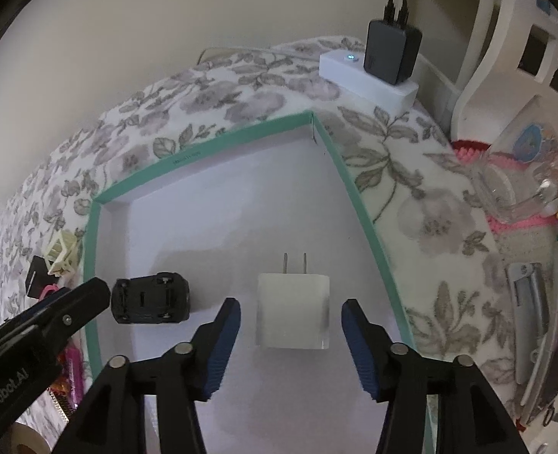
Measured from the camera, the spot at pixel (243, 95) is 25.1 centimetres away.
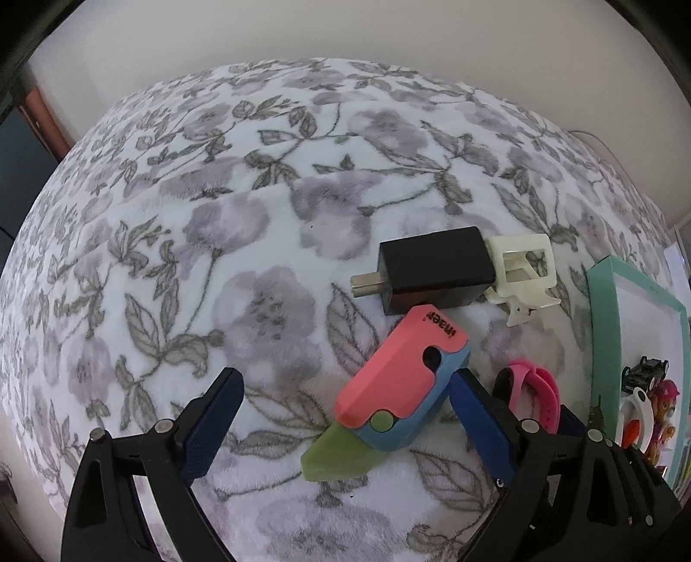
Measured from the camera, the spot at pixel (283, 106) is 22.1 centimetres away.
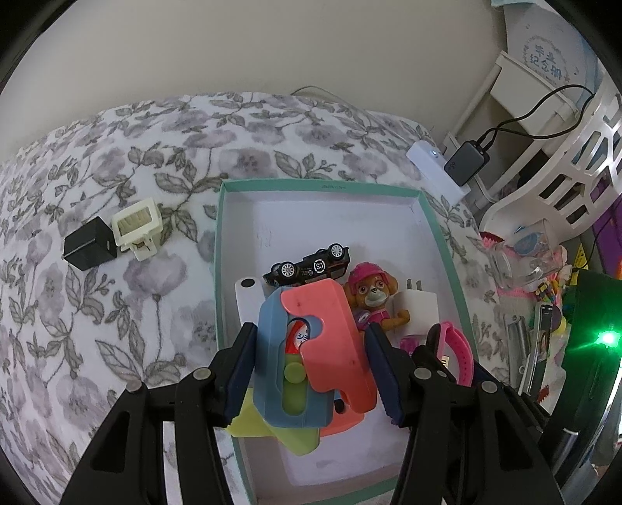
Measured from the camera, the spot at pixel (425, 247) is 26.2 centimetres away.
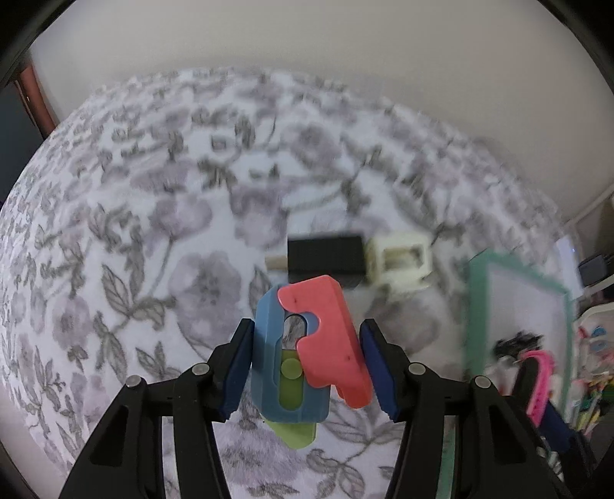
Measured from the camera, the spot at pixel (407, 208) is 21.8 centimetres away.
